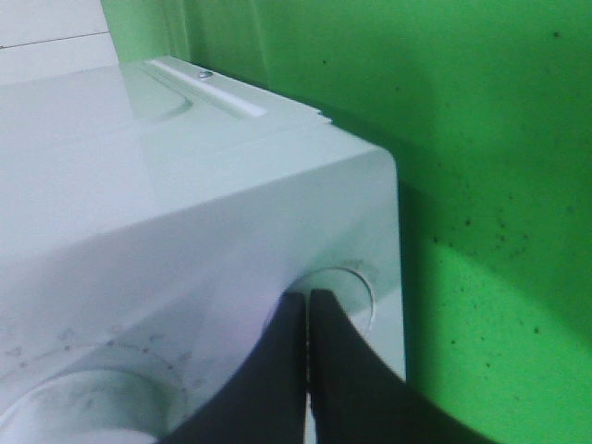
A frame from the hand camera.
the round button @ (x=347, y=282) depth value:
126 millimeters.
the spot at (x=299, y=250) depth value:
115 millimeters.
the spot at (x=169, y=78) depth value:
244 millimeters.
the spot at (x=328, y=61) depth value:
169 millimeters.
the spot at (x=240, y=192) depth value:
107 millimeters.
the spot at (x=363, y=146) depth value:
122 millimeters.
